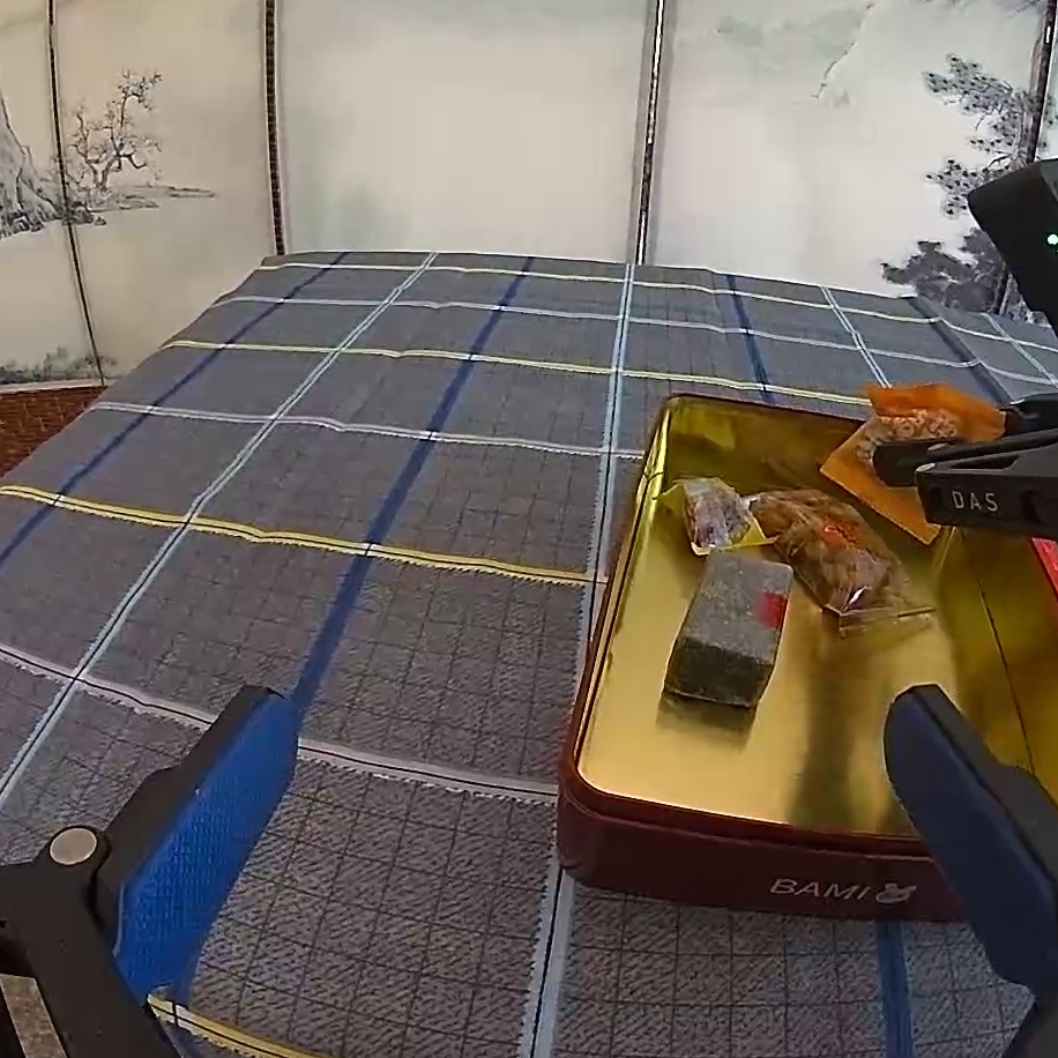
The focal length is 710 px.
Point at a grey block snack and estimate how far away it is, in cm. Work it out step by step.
Location: (728, 638)
Endpoints: (686, 616), (780, 639)
Span in pixels = √((780 - 686)² + (639 - 616)²) = 97 px
Actual span ≈ 3.6 cm
Distance from the camera = focal length · actual span / span in pixels = 710 · 3.6 / 97 = 26.4 cm
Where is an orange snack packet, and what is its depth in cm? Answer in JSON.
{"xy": [908, 414], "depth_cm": 28.0}
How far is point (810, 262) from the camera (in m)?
0.85
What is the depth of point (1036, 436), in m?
0.20
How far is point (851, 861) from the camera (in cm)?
16.0
